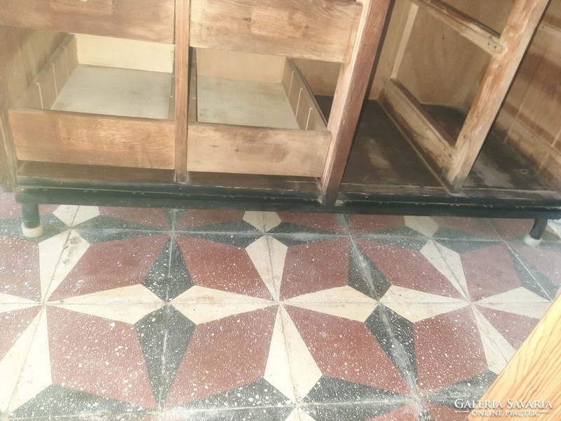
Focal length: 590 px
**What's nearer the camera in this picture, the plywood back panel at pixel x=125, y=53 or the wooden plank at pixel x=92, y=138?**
The wooden plank is closer to the camera.

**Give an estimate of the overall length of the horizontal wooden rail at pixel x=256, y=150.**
About 0.31m, I think.

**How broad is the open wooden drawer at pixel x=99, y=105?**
It measures about 0.39m.

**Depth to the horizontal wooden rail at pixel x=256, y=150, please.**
The camera is 1.32m from the horizontal wooden rail at pixel x=256, y=150.

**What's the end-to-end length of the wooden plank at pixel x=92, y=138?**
Maybe 0.34m.

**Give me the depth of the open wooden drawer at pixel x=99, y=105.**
Around 1.47m.

